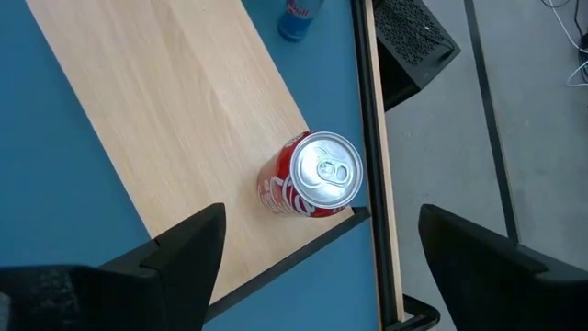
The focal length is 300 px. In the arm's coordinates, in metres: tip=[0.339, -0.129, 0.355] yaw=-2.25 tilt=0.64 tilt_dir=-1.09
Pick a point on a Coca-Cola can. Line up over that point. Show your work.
Coca-Cola can: at (310, 176)
Spot straight below the gripper: (248, 227)
Offset right in the picture ≈ 0.025 m
Offset up in the picture ≈ 0.032 m
Picture right, in the arm's axes = (cos(yaw), sin(yaw)) = (cos(-2.25), sin(-2.25)) = (-0.628, -0.778)
Picture up, in the arm's axes = (-sin(yaw), cos(yaw)) = (0.778, -0.628)
Move = offset right × picture right + offset up × picture up = 0.025 × (-0.628, -0.778) + 0.032 × (0.778, -0.628) = (0.009, -0.040) m
Target = tip + move = (0.339, -0.129) + (0.009, -0.040) = (0.348, -0.169) m
Distance to move = √(0.009² + (-0.040)²) = 0.041 m
Lined up to begin with (within 0.02 m)? 0.041 ≥ 0.02, so no
